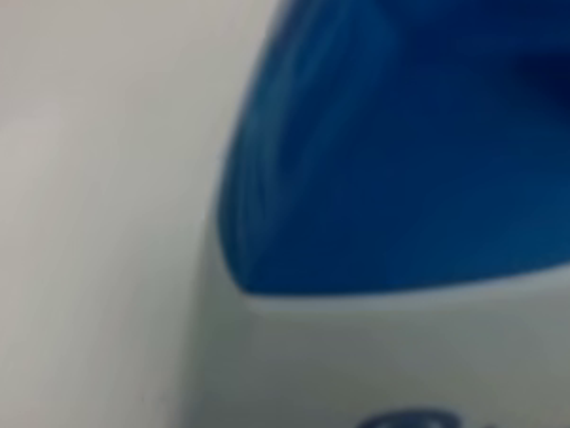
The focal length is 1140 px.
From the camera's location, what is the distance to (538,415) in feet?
0.340

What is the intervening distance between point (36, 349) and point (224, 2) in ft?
0.435

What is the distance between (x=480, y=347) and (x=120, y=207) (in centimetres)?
19.6

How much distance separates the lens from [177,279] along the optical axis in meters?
0.270

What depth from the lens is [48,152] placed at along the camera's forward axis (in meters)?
0.296

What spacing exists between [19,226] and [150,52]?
0.072 metres

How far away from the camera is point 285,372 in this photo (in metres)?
0.103

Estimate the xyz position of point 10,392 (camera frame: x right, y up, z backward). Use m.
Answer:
(-0.058, -0.038, -0.246)

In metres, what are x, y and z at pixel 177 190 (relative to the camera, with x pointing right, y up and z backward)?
(-0.027, 0.006, -0.290)

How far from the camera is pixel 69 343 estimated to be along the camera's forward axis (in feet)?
0.838

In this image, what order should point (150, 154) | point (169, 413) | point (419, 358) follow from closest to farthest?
point (419, 358) → point (169, 413) → point (150, 154)

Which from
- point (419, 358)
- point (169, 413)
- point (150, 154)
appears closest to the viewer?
point (419, 358)

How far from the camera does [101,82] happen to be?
0.315 metres

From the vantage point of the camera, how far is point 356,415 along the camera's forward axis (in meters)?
0.105

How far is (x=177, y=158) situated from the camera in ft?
0.976

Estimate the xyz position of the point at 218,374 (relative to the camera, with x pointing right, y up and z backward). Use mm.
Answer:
(-6, -15, -109)

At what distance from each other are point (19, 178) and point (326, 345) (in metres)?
0.203

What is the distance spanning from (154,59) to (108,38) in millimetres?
15

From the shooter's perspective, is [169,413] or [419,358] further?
[169,413]

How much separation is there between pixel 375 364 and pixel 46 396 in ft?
0.525

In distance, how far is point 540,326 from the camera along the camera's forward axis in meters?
0.096

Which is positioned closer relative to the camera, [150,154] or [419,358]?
[419,358]
